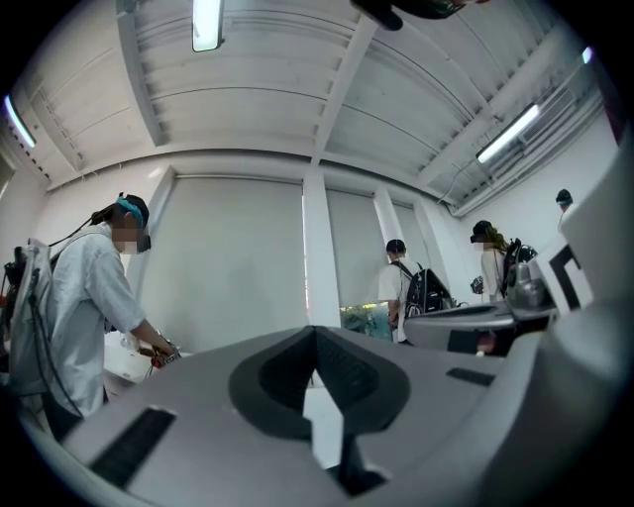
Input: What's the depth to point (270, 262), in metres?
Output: Around 1.214 metres
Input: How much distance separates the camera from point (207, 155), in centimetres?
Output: Around 117.4 centimetres
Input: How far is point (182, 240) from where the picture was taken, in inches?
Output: Around 40.7 inches
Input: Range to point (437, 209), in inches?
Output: Around 82.2 inches
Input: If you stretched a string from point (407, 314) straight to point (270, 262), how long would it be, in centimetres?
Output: Around 108.2 centimetres
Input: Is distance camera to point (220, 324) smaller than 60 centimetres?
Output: No
